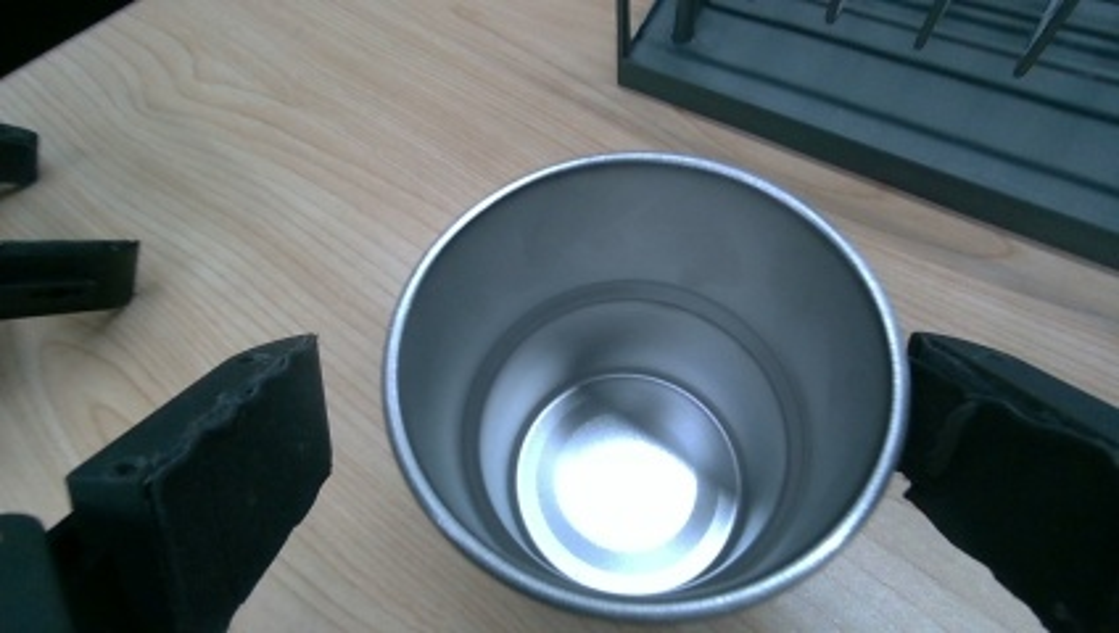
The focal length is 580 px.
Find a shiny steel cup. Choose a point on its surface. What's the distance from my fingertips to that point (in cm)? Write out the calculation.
Where the fingertips would meet: pixel (603, 349), depth ≈ 11.2 cm
Shiny steel cup: pixel (647, 378), depth ≈ 15.1 cm
Ahead = object depth - fingertip depth = 15.1 - 11.2 = 3.9 cm
Right of the fingertips ≈ 1.5 cm
Down from the fingertips ≈ 1.0 cm
Distance = √(ahead² + right² + down²) = √(3.9² + 1.5² + 1.0²) = 4.3 cm
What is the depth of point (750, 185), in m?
0.102
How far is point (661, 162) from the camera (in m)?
0.107
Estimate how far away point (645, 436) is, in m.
0.149
